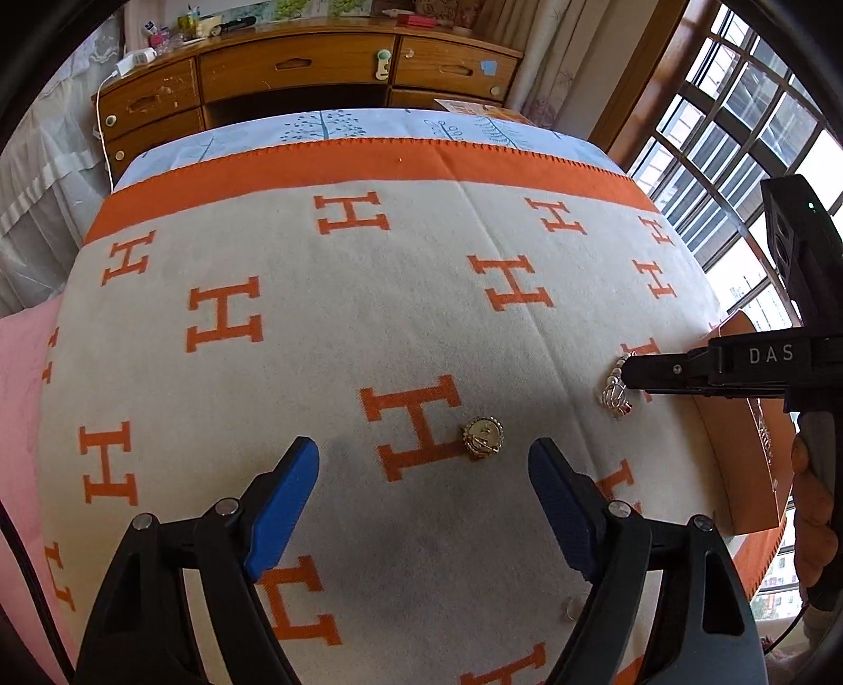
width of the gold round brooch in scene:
0.8 inches
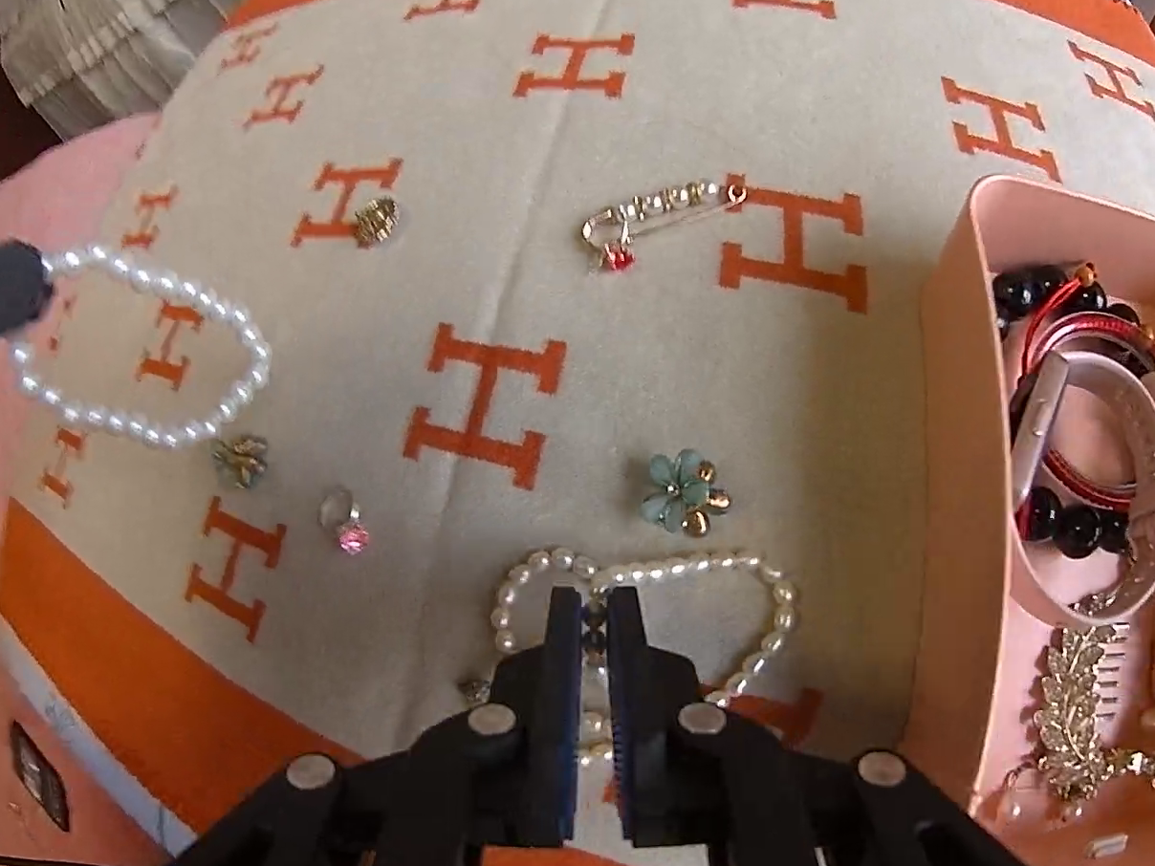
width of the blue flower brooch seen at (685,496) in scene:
0.8 inches
